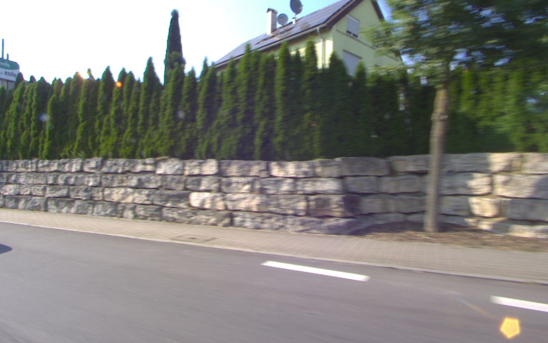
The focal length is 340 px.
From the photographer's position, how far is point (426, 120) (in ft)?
31.5

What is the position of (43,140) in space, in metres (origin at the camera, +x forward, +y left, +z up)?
(13.31, 9.22, 1.19)

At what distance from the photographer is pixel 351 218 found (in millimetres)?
8135

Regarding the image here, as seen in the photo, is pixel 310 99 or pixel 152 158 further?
pixel 152 158

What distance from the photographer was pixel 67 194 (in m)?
11.8

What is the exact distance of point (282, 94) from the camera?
943cm

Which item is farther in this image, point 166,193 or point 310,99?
point 166,193

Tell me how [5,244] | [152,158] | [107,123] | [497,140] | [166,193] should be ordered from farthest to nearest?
[107,123] → [152,158] → [166,193] → [497,140] → [5,244]

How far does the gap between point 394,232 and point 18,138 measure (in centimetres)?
1498

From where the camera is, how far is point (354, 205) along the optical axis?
8252 millimetres

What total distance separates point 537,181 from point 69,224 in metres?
11.4

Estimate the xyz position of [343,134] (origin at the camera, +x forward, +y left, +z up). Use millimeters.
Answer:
(9087, -1794, 943)

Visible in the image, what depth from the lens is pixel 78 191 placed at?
11.6m

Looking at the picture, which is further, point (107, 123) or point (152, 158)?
point (107, 123)

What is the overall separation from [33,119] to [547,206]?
16.7m

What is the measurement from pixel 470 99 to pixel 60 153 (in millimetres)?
13826

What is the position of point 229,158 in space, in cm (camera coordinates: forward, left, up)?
(985, 129, 35)

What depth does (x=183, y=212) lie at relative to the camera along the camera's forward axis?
9548mm

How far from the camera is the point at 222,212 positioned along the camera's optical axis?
9.12 m

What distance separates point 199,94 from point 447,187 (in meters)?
7.38

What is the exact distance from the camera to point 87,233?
26.2 ft

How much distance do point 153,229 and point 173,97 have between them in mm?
4394

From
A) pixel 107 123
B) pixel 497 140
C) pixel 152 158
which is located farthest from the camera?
pixel 107 123
